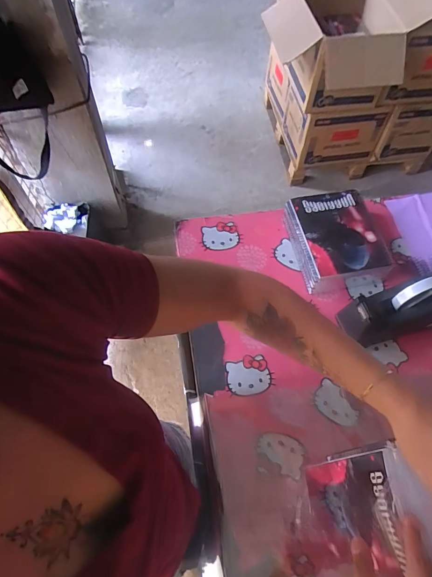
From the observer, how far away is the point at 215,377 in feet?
1.973

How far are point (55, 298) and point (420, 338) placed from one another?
2.192 ft

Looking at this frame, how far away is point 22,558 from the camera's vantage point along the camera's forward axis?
17.7 centimetres

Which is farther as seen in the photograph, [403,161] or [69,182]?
[403,161]

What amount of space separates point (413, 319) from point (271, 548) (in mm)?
445

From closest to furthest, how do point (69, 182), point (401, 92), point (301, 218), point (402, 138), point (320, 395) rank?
1. point (320, 395)
2. point (301, 218)
3. point (69, 182)
4. point (401, 92)
5. point (402, 138)

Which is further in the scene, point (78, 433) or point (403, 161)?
point (403, 161)

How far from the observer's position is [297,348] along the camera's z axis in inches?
15.01

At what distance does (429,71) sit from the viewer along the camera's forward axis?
1.829 metres

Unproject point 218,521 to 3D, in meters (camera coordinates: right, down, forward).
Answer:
(0.004, 0.375, 0.499)

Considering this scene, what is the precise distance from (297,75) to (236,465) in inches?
73.18

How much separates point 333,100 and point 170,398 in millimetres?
1588

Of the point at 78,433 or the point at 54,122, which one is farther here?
the point at 54,122

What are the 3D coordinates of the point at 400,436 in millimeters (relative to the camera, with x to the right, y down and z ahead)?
(184, 150, 323)

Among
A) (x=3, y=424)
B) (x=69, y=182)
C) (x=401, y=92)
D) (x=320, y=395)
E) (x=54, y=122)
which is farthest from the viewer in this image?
(x=401, y=92)

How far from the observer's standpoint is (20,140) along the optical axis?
1.376m

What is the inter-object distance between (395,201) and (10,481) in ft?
3.021

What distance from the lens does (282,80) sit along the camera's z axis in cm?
235.0

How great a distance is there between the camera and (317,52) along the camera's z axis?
1.706m

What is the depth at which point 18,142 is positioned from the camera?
1382 mm

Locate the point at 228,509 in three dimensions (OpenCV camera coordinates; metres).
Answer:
(0.020, 0.358, 0.503)

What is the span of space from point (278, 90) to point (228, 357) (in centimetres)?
225.1

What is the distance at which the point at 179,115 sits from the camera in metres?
2.525
